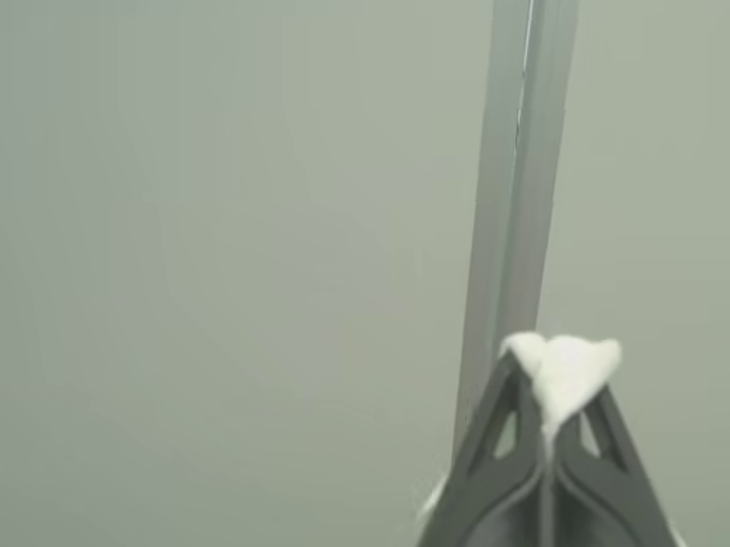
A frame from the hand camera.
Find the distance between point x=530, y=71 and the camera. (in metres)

Point x=530, y=71 appears at a camera distance of 0.575 m.

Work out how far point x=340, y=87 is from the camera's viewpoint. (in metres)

Looking through the camera, point x=340, y=87 is about 0.554 m away.

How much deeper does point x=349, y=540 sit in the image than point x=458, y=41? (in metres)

Depth-wise, point x=349, y=540 exceeds point x=458, y=41 by 0.089 m.

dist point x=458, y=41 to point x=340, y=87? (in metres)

The actual distance between point x=458, y=41 and point x=340, y=87 is close to 0.099 m.

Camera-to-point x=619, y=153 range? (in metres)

The camera sees point x=619, y=153 at a depth of 0.610 m.

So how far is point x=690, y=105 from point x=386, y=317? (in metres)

The estimated distance from point x=386, y=317 to point x=690, y=105 is 0.334 m.

